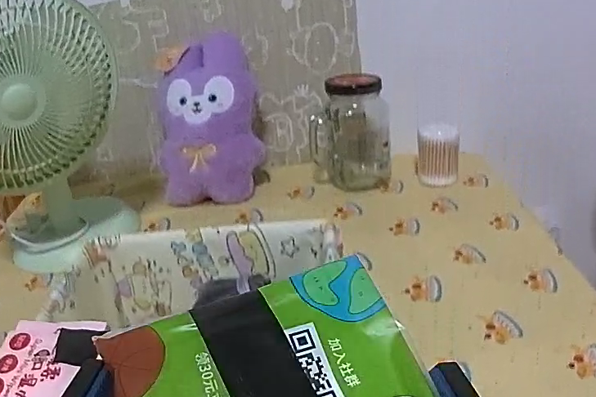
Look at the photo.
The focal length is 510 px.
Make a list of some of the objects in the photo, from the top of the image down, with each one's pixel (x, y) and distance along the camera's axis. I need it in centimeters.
1. glass jar: [349, 140]; 61.8 cm
2. cotton swab container: [438, 144]; 60.9 cm
3. purple plush toy: [210, 149]; 62.6 cm

